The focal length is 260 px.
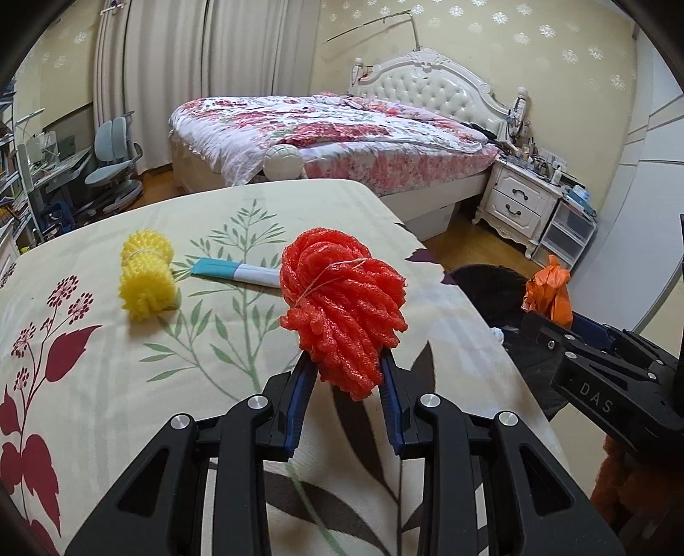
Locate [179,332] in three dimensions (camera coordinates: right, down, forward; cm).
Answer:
(-12.3, 3.4, 16.7)

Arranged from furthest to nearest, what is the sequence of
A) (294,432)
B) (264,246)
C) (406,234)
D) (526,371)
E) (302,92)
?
(302,92) > (526,371) > (406,234) > (264,246) > (294,432)

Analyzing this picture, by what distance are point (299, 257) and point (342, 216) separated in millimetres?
220

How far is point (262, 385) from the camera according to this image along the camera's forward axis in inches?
5.97

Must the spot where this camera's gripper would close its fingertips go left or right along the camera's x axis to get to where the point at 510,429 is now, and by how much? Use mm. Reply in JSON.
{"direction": "right", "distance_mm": 49}

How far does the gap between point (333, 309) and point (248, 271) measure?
0.133 meters

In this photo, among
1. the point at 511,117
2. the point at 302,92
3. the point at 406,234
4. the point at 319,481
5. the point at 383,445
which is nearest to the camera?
the point at 319,481

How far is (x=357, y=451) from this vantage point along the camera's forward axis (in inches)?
5.09

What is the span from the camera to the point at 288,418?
7.3cm

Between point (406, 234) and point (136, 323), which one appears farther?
point (406, 234)

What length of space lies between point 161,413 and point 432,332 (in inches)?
8.22

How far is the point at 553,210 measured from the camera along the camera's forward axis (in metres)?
1.279

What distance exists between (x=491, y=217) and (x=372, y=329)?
76.17 inches

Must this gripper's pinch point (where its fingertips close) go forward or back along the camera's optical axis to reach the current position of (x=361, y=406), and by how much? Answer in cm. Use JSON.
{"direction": "forward", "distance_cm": 2.0}

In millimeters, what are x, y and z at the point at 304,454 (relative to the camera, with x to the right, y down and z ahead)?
(-22, 93, 124)

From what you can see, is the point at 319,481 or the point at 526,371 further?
the point at 526,371

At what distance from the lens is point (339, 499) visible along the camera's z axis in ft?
0.350

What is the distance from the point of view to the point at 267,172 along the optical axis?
21.19 inches

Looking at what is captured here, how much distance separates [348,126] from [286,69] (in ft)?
8.228

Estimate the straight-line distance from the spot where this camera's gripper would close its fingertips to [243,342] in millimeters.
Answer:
82

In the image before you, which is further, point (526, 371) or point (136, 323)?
point (526, 371)

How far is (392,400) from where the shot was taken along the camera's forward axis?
80mm

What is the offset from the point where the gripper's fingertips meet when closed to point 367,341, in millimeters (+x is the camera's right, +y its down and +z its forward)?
(9, -14, -31)

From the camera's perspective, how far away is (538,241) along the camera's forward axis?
1436 millimetres

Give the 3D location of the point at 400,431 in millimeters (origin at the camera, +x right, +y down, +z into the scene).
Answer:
(17, 43, 69)

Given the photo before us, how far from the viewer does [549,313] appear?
14.1cm

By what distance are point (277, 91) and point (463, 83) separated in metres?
1.998
